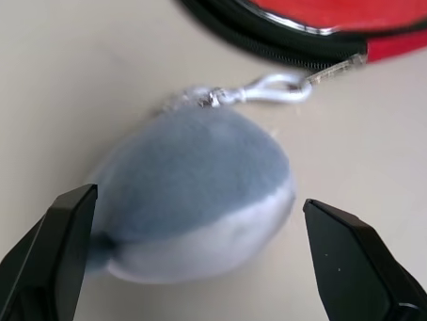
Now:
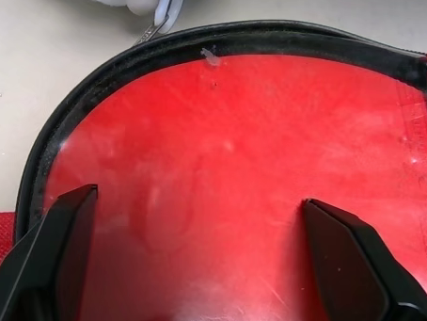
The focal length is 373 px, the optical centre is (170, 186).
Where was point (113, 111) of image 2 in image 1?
out of view
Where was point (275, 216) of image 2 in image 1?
out of view
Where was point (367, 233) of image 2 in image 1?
on the gripper
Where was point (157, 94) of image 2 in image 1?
out of view
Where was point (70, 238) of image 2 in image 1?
on the gripper
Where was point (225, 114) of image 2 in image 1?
out of view
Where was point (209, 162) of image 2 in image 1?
out of view
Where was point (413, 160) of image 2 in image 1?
out of view
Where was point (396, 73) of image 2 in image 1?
out of view
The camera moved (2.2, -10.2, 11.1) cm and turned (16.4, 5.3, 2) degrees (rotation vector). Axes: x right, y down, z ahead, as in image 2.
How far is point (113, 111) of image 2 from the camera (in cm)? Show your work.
Match in image 1: out of view, so can't triangulate
Depth ≈ 14.3 cm
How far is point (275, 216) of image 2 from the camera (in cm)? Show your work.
Match in image 1: out of view, so can't triangulate
Depth ≈ 12.9 cm
